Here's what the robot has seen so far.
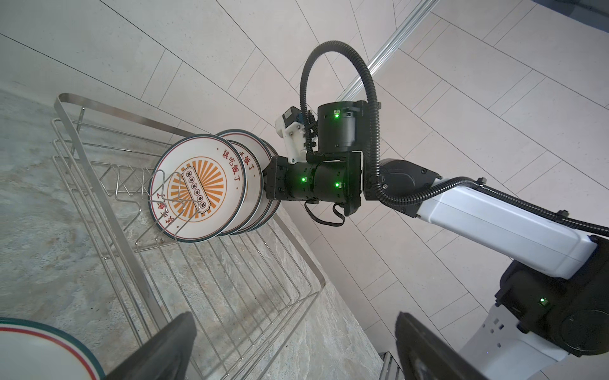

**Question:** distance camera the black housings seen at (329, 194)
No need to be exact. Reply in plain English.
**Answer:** The camera sees the black housings seen at (329, 194) at a depth of 30 centimeters.

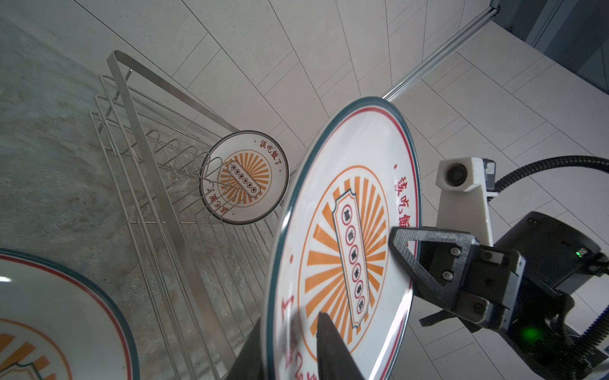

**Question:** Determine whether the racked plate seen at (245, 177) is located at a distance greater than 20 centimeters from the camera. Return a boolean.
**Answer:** true

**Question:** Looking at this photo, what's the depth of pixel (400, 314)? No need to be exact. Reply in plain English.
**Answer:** The estimated depth of pixel (400, 314) from the camera is 20 centimeters.

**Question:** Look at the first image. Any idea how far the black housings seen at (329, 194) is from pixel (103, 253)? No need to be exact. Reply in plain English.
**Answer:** Pixel (103, 253) lies at a distance from the black housings seen at (329, 194) of about 32 centimeters.

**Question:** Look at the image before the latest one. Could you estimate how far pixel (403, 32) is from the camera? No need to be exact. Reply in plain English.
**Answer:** The photo places pixel (403, 32) at a depth of 74 centimeters.

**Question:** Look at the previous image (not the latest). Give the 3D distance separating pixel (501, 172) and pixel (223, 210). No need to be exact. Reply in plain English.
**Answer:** The distance from pixel (501, 172) to pixel (223, 210) is 76 centimeters.

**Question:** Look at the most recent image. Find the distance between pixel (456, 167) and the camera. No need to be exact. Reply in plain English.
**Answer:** Relative to the camera, pixel (456, 167) sits at a depth of 22 centimeters.

